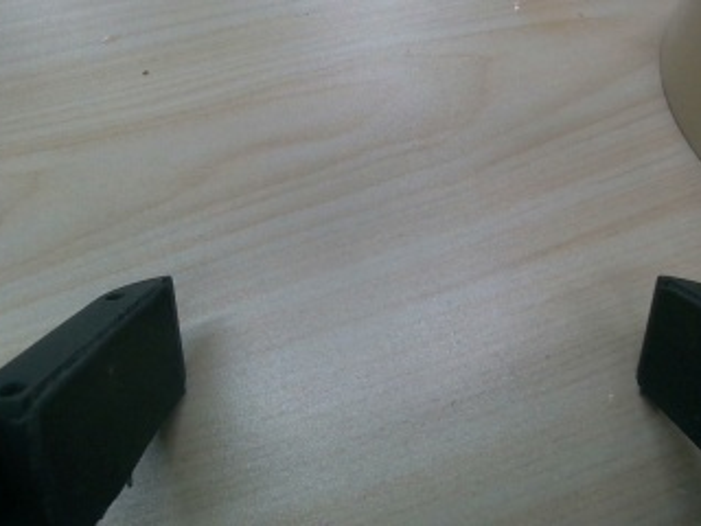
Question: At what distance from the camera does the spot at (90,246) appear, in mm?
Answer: 142 mm

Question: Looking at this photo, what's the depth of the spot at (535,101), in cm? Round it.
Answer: 16 cm

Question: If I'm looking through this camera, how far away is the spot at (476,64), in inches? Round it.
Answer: 7 in

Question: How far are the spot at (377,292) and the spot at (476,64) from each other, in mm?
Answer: 98 mm

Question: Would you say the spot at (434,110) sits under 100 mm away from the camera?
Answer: no

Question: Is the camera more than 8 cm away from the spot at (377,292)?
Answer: yes

